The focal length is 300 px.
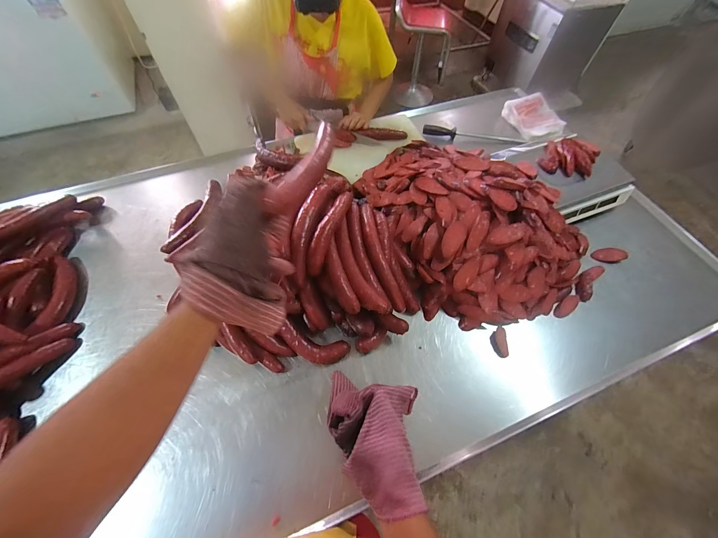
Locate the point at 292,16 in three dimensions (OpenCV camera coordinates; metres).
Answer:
(-0.196, -0.740, 0.882)

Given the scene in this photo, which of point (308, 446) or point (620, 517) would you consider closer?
point (308, 446)

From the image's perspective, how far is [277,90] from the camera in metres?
1.024

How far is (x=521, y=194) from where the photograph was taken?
74.4cm

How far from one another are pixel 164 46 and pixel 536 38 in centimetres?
234.9

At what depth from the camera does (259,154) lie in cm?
101.9

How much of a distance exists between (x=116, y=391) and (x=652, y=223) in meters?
1.240

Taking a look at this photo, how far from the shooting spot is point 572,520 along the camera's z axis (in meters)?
1.263

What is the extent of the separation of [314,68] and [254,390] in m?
0.975

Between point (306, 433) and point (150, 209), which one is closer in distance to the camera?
point (306, 433)

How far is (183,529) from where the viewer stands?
0.549 metres

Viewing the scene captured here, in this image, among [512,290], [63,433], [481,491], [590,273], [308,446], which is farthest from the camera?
[481,491]

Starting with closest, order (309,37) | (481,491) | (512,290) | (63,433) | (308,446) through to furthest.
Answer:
(63,433) → (308,446) → (512,290) → (309,37) → (481,491)

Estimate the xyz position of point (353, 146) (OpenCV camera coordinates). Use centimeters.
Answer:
(-1.8, -42.8, 105.2)

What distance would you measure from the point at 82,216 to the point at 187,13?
1.188 metres

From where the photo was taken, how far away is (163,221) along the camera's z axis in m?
0.920

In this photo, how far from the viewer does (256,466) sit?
61.4cm

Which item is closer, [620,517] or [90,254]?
[90,254]

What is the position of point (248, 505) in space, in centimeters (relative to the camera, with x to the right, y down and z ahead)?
(-21.2, 45.3, 57.7)

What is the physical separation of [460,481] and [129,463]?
1411mm

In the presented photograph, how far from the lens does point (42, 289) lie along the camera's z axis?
741 millimetres

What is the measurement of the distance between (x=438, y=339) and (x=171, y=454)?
622 mm

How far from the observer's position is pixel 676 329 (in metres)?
0.748
